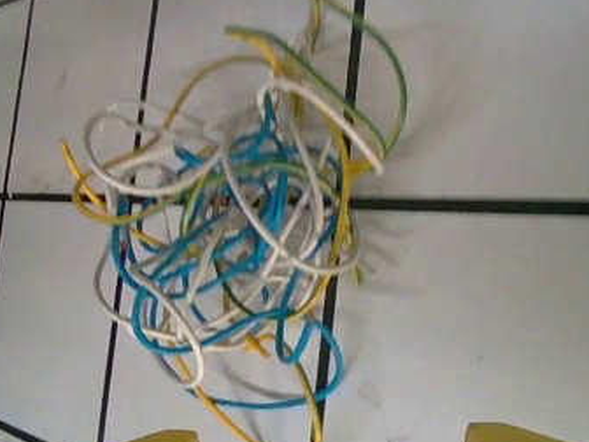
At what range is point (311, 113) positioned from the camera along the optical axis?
20.4cm

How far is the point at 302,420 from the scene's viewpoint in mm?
196

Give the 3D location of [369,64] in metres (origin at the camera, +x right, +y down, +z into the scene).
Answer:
(0.021, -0.045, 0.196)

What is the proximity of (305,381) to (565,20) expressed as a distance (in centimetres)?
11.4

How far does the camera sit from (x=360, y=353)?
0.609ft

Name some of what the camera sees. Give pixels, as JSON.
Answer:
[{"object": "cables", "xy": [227, 248]}]

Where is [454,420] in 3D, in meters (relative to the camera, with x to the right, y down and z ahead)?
(0.038, 0.048, 0.165)

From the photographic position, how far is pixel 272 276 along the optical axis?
18.8 cm

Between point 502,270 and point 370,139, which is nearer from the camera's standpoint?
point 502,270

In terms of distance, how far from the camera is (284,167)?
0.590 ft

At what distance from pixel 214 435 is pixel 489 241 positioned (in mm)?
108

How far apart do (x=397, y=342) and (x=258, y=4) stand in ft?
0.397

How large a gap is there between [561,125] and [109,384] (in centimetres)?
18.3

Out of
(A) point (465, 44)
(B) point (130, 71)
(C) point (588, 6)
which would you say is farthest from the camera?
(B) point (130, 71)

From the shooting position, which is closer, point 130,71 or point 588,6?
point 588,6

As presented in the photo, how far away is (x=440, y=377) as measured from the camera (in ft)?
0.554

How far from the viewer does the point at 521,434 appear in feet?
0.278

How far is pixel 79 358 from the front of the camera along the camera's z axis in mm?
271
